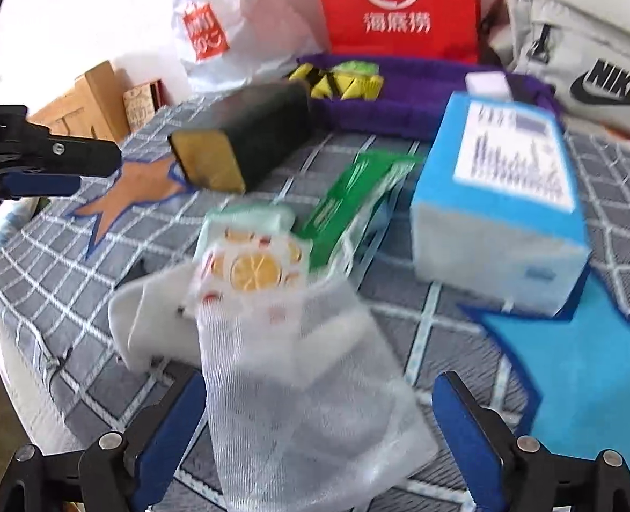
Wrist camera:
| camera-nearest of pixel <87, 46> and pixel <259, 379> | pixel <259, 379> |
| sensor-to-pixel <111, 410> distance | 14.7 centimeters |
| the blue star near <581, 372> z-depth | 11.7 centimeters |
